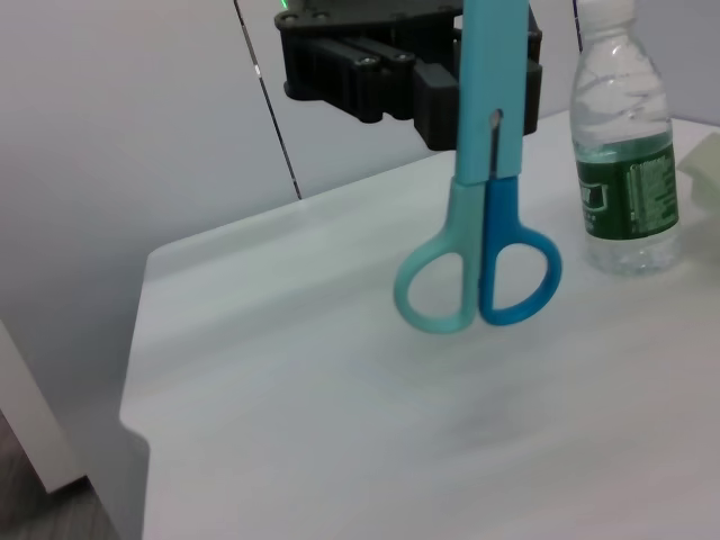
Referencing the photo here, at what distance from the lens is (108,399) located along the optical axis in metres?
0.911

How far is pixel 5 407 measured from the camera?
1.699 m

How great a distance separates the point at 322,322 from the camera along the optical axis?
518 millimetres

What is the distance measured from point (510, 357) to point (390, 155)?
1.684ft

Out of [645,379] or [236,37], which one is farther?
[236,37]

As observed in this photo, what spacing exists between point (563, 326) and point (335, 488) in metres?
0.176

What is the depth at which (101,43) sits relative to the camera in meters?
0.762

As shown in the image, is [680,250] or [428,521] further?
[680,250]

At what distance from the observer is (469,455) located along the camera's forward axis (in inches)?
13.29

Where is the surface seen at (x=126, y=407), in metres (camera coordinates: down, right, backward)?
(0.095, -0.168, -0.478)

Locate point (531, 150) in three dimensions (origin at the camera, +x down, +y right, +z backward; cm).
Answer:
(-14.0, 18.8, -78.6)

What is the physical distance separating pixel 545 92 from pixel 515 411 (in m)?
0.628

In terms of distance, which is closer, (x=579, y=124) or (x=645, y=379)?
(x=645, y=379)

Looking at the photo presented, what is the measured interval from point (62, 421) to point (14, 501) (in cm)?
122.4

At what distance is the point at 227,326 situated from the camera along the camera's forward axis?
55.7cm

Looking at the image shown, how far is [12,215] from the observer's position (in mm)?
806

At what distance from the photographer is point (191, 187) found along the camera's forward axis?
83.8 centimetres
